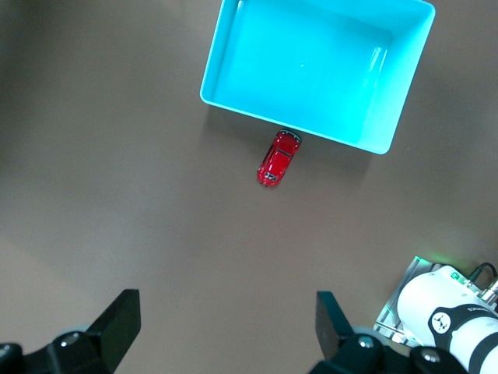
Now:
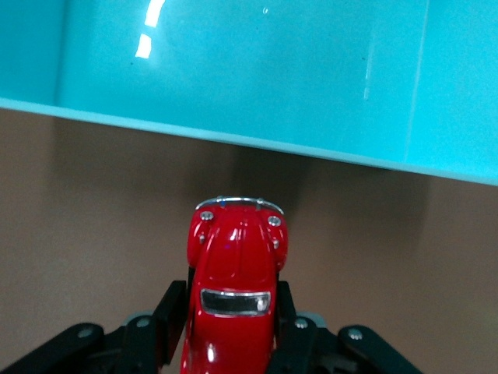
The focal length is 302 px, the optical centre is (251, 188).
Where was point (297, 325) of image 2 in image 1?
on the gripper
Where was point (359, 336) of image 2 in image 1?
on the gripper
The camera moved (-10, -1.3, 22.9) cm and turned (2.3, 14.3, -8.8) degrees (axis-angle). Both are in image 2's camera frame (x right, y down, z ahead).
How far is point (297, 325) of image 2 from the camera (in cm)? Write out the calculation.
In image 1: it moves with the camera, so can't triangulate
Depth: about 11.3 cm
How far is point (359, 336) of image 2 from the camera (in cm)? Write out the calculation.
In image 1: it moves with the camera, so can't triangulate
Depth: about 10.4 cm
